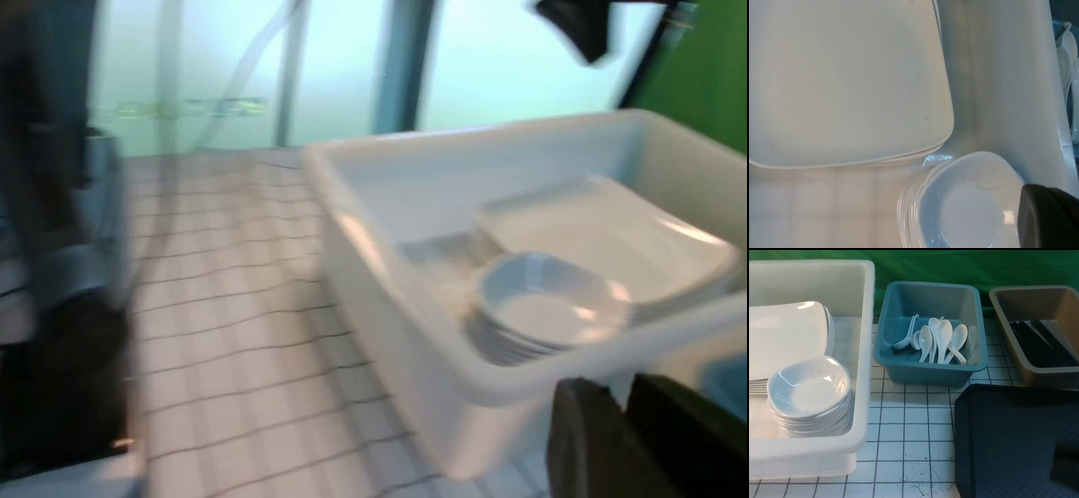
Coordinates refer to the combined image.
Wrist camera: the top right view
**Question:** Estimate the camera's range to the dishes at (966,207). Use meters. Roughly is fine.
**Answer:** Looks like 0.32m.

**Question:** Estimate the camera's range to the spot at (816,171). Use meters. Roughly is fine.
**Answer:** Looks like 0.37m.

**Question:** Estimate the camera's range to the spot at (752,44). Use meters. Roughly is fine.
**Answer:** Looks like 0.34m.

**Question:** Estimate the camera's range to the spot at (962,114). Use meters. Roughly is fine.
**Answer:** Looks like 0.45m.

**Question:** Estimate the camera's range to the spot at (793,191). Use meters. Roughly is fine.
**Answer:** Looks like 0.36m.

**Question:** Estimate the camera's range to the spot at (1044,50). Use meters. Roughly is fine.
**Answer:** Looks like 0.33m.

